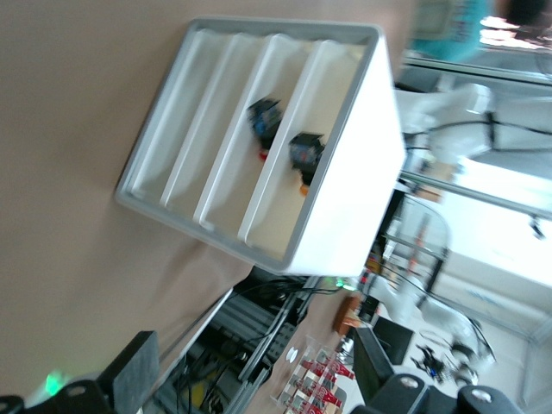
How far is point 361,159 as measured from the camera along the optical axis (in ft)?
1.464

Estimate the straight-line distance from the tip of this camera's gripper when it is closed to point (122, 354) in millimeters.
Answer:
62

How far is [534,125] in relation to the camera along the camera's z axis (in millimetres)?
1051

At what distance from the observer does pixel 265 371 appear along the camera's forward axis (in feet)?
2.874

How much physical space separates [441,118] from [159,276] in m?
1.115

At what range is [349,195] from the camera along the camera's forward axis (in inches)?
17.80

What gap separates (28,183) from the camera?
0.375 m

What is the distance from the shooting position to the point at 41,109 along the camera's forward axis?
362 mm

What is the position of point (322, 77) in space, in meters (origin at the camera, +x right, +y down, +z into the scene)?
(0.052, -0.159, 0.397)

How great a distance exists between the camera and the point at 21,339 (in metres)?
0.423

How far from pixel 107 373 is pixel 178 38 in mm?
481

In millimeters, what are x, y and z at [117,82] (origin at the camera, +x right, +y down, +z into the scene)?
(-206, -164, 424)

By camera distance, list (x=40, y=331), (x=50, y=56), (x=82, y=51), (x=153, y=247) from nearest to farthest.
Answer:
1. (x=50, y=56)
2. (x=82, y=51)
3. (x=40, y=331)
4. (x=153, y=247)

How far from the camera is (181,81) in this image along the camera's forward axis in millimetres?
477

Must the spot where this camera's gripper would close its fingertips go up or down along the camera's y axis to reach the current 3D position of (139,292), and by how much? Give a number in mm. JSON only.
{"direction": "down", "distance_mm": 80}

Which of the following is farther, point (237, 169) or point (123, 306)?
point (123, 306)

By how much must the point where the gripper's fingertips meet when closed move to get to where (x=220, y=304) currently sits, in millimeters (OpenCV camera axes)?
(-130, 165, 641)

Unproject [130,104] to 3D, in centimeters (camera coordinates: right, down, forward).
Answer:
(-20.0, -14.3, 45.0)

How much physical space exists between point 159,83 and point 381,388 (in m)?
0.486

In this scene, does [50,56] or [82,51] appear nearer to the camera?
[50,56]

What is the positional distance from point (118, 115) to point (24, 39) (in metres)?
0.124

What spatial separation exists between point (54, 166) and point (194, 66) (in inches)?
9.07

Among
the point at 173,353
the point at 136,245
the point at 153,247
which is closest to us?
the point at 136,245

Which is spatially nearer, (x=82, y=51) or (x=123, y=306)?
(x=82, y=51)

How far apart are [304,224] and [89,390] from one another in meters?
0.271

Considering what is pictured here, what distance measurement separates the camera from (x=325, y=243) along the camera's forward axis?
1.416 ft

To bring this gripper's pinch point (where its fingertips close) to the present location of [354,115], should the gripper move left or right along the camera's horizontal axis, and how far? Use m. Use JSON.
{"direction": "right", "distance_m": 0.094}
